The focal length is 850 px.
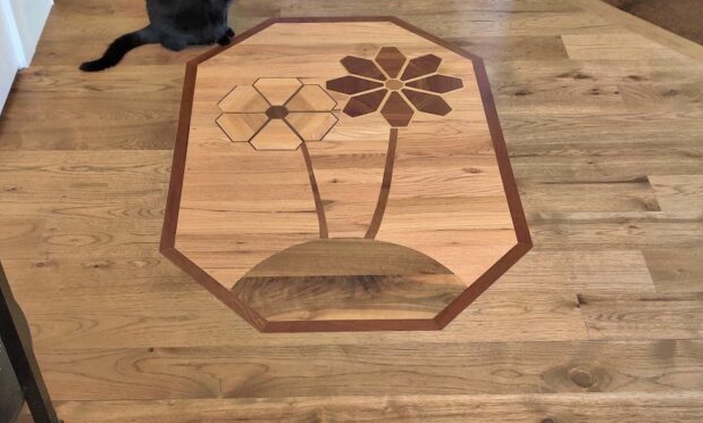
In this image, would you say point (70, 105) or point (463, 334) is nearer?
point (463, 334)

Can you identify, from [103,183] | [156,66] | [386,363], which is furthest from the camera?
[156,66]

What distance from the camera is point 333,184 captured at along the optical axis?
2098 mm

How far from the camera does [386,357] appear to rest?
1.74 metres

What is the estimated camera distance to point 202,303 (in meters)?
1.83

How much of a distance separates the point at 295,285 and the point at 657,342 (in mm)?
757

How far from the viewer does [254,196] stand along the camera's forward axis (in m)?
2.07

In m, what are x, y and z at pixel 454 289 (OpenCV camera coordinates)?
(0.22, 0.17, 1.87)

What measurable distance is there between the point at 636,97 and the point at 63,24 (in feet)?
5.68

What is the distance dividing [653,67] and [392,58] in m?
0.76

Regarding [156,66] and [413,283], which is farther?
[156,66]

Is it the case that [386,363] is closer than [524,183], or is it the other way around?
[386,363]

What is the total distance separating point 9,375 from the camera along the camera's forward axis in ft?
5.06

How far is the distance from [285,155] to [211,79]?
1.36ft

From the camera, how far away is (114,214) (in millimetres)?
2017

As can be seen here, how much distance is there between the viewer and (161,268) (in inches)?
74.6

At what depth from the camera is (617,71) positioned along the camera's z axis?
249 centimetres

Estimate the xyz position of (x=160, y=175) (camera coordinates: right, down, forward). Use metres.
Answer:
(-0.48, -0.09, 2.12)

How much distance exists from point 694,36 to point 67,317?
9.48ft

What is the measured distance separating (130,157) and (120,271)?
0.39 metres

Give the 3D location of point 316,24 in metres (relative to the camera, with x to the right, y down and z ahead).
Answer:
(-0.11, -0.59, 2.67)

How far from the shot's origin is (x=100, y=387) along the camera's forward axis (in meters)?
1.67

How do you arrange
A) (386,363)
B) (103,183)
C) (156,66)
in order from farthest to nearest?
(156,66)
(103,183)
(386,363)
